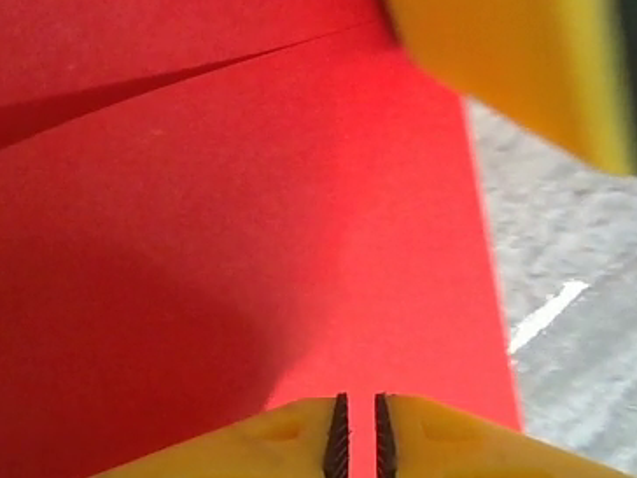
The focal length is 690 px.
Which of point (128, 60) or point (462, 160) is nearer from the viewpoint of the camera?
point (128, 60)

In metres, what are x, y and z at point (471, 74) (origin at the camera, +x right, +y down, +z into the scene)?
(0.020, -0.022, 0.089)

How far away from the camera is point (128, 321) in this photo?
93 mm

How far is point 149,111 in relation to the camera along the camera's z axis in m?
0.087

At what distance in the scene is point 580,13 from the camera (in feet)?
0.222

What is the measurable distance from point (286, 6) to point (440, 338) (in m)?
0.064

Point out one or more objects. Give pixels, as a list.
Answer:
- paper (363, 394)

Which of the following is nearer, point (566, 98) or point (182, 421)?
point (566, 98)

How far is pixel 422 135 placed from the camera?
0.110 meters

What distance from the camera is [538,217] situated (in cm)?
12.9

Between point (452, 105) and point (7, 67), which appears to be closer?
point (7, 67)

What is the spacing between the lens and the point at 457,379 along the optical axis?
0.128 metres

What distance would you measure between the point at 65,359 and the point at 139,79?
0.121ft

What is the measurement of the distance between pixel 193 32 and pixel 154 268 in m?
0.032

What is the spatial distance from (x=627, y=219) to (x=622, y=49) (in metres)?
0.084

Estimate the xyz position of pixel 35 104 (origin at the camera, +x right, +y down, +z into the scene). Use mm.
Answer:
(-33, -16, 81)

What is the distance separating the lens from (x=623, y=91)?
0.072m

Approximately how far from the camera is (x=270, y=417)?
0.083 m
